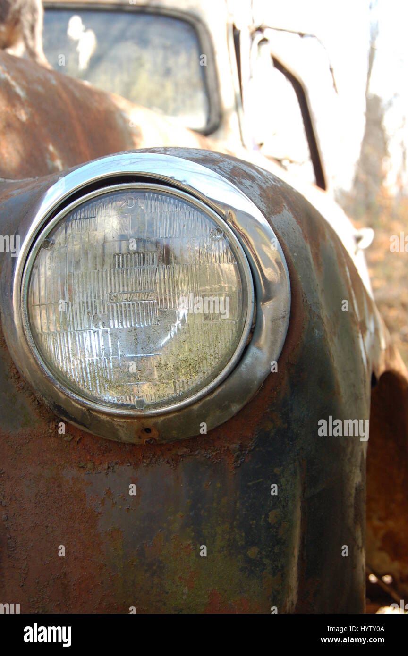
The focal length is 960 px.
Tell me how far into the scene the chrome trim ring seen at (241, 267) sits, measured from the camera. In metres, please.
The chrome trim ring seen at (241, 267) sits about 0.725m away.
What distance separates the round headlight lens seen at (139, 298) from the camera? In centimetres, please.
It's roughly 72.0cm from the lens.
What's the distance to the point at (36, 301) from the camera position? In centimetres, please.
Looks like 74.1cm.
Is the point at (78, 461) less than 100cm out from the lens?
Yes
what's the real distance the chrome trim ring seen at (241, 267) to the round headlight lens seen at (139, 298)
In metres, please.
My estimate is 0.080m.
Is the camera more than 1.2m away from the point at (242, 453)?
No
